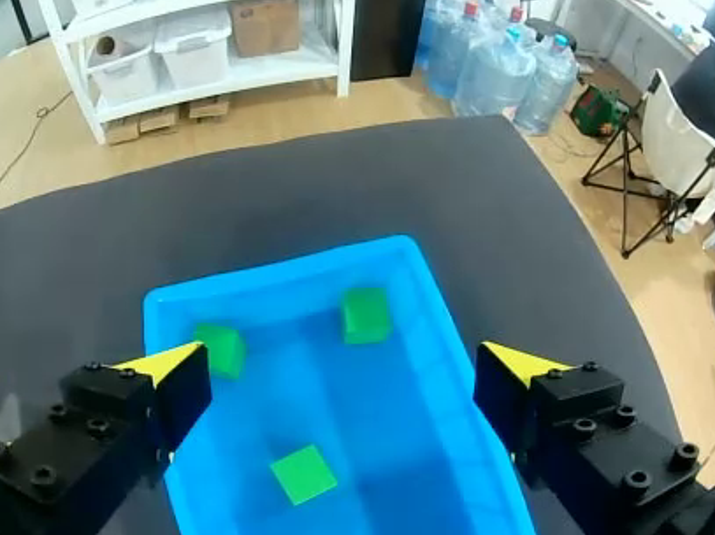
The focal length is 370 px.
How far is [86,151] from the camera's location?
1266 mm

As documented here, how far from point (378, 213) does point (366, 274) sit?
0.345 ft

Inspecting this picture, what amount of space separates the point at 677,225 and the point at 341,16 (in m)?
1.75

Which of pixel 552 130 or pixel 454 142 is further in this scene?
pixel 552 130

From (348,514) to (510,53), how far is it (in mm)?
1454

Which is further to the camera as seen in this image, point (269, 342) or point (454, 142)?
point (454, 142)

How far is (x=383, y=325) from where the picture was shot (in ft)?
0.80

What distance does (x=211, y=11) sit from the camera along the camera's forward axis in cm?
113.9

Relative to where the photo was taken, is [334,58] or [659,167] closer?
[659,167]

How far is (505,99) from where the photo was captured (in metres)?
1.29

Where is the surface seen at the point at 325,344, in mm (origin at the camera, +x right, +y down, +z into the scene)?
(-22, 55, 261)

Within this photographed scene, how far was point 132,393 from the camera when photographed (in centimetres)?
7.7

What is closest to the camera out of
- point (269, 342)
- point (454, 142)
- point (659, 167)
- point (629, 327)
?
point (269, 342)

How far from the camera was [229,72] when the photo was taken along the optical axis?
4.306ft

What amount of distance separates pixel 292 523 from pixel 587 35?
2.74m

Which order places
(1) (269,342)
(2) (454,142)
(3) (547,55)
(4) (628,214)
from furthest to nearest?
1. (4) (628,214)
2. (3) (547,55)
3. (2) (454,142)
4. (1) (269,342)

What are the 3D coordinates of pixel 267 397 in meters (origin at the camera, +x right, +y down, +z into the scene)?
(-0.061, 0.091, 0.240)

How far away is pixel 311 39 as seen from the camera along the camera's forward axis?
4.777 feet

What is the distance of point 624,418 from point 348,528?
20.3 cm

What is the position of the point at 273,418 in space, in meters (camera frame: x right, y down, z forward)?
(-0.056, 0.104, 0.234)

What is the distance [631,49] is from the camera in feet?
5.35

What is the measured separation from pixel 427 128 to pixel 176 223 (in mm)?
280

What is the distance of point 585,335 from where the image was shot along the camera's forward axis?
0.919ft
